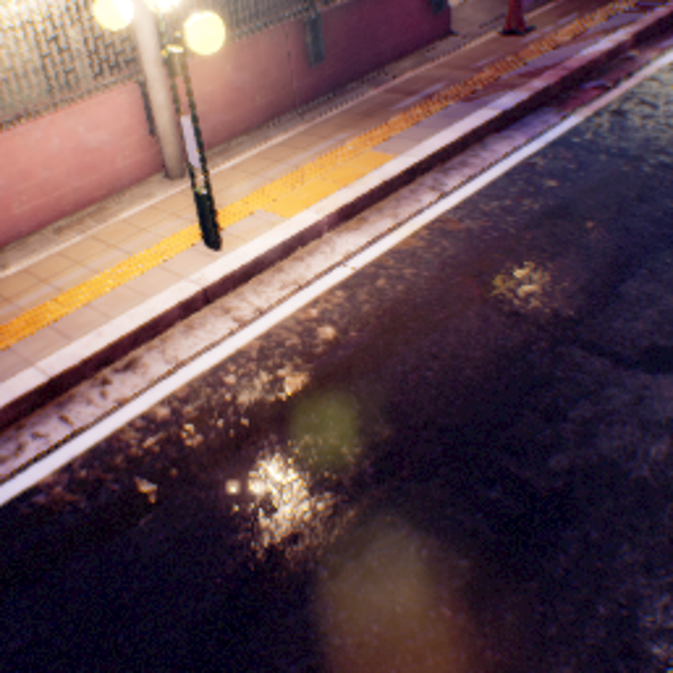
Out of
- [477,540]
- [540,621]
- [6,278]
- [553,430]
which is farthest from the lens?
[6,278]

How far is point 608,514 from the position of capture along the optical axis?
448 cm

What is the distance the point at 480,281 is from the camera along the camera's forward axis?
6415mm

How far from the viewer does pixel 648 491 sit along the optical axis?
458 cm

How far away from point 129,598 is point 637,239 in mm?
4605

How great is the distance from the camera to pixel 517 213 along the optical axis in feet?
23.8

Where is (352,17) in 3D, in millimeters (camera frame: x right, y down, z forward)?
(166, -3812, 9615)

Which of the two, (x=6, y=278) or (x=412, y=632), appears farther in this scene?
(x=6, y=278)

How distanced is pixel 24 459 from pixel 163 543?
1260 millimetres

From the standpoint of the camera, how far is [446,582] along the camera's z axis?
166 inches

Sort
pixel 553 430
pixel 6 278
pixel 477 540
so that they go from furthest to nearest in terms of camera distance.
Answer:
1. pixel 6 278
2. pixel 553 430
3. pixel 477 540

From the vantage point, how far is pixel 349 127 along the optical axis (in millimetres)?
8860

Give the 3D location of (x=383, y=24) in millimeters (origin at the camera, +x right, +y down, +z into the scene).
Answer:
(559, -3880, 10072)

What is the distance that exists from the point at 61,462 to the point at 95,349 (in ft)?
3.03

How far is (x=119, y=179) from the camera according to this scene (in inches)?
312

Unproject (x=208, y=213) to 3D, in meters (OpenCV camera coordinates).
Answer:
(-1.06, -1.02, 6.65)

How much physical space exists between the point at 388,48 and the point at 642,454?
7013 millimetres

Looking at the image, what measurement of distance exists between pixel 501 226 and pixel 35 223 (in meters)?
4.15

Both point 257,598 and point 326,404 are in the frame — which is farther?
point 326,404

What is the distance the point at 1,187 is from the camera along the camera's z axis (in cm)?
704

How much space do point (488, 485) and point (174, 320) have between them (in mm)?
2707

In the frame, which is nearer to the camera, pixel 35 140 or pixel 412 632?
pixel 412 632

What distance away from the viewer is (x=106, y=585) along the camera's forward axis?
438 cm
